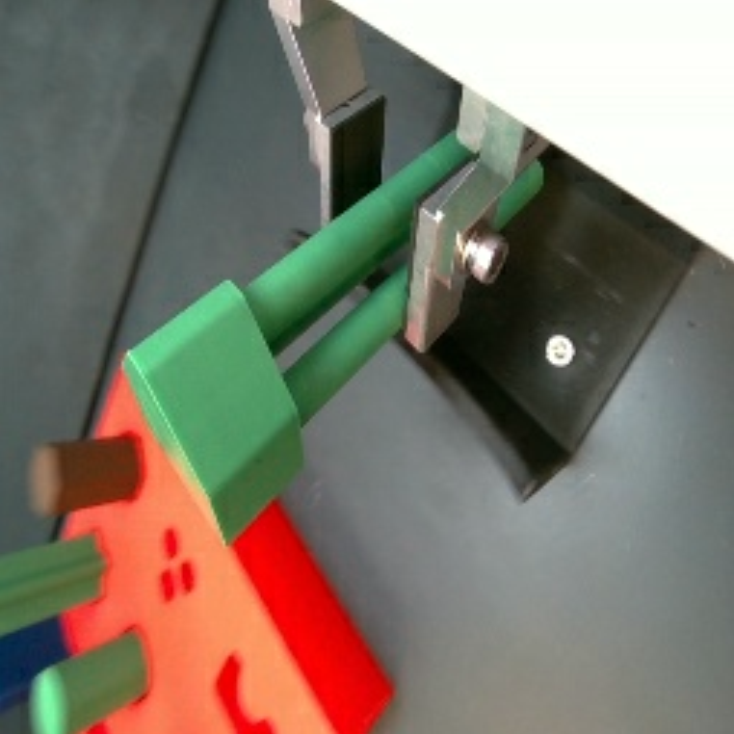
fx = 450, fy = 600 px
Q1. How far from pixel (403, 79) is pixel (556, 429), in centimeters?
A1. Best guess: 16.1 cm.

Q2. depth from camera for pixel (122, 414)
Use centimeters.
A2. Looks like 30.1 cm.

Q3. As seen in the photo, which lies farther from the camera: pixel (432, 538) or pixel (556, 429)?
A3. I think pixel (432, 538).

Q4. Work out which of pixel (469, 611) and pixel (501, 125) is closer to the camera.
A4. That would be pixel (501, 125).

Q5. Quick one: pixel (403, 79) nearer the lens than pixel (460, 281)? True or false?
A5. false

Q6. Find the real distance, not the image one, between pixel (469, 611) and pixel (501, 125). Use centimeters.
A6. approx 17.4 cm

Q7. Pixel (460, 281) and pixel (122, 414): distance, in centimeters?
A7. Approximately 25.6 cm.

